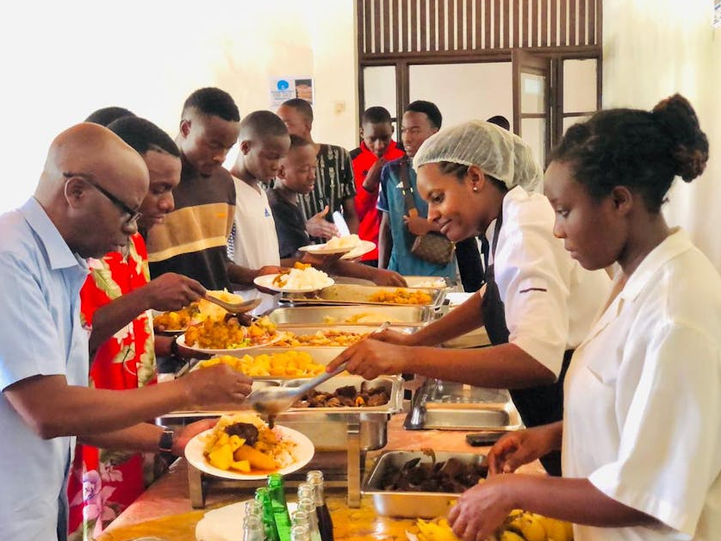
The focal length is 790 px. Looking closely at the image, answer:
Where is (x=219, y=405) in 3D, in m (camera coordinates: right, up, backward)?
(-0.32, -0.31, -1.79)

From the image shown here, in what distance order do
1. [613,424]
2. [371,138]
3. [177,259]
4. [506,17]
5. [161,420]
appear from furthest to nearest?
[506,17], [371,138], [177,259], [161,420], [613,424]

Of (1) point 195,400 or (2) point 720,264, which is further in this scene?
(2) point 720,264

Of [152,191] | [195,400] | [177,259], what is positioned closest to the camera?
[195,400]

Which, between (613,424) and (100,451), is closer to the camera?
(613,424)

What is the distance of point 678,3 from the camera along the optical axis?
14.6ft

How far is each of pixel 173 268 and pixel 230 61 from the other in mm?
3307

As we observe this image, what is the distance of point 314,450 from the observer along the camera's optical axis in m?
1.68

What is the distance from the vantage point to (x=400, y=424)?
2142mm

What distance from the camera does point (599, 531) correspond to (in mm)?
1236

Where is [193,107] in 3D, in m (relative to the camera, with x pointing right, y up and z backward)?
(-0.61, 0.60, -2.90)

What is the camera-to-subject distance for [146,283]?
211cm

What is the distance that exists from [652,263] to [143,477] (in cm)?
131

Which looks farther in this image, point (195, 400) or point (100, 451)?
point (100, 451)

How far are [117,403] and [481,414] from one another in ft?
3.81

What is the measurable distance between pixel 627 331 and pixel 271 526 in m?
0.60

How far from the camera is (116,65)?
12.4 ft

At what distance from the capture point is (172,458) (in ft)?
6.50

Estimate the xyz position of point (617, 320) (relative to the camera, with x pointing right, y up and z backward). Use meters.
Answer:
(0.40, -0.08, -1.22)

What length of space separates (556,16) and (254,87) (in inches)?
105

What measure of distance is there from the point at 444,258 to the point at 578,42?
3.44m

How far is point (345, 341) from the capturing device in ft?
8.55

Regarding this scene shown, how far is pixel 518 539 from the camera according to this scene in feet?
4.35
